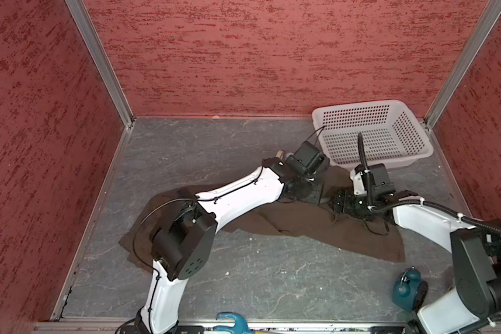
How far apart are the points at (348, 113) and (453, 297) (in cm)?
71.5
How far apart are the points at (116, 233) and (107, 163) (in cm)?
31.2
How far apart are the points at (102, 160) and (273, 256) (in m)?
0.671
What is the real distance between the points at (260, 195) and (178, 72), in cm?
67.8
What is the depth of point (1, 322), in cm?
67.1
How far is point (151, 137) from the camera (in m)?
1.179
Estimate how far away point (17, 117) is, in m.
0.715
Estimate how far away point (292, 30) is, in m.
0.976
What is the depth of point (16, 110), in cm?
71.2
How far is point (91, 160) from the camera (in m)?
1.029
